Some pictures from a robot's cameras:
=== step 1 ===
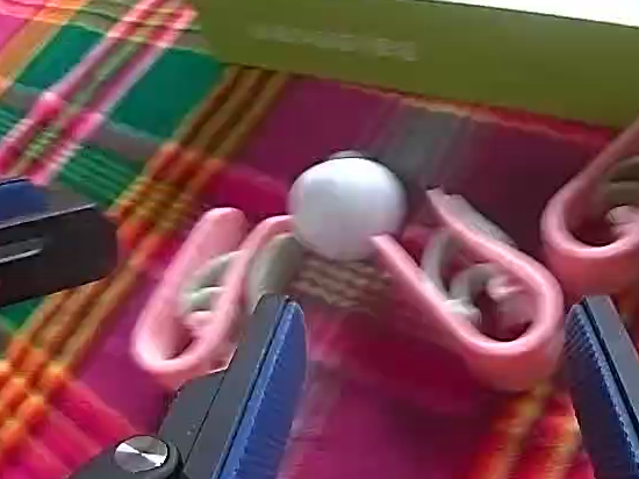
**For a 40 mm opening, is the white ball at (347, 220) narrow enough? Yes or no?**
yes

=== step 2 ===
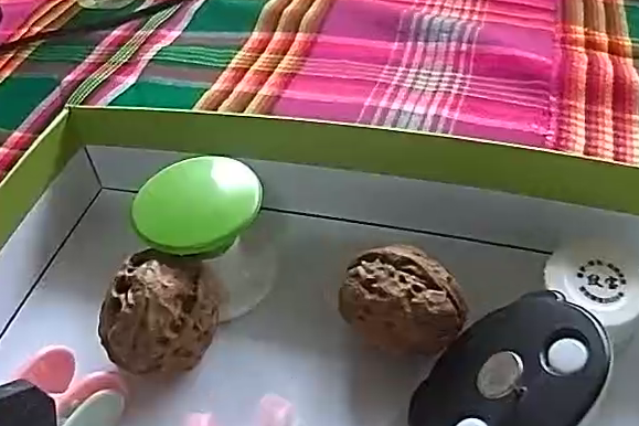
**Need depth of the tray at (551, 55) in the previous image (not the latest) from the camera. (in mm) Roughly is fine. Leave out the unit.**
170

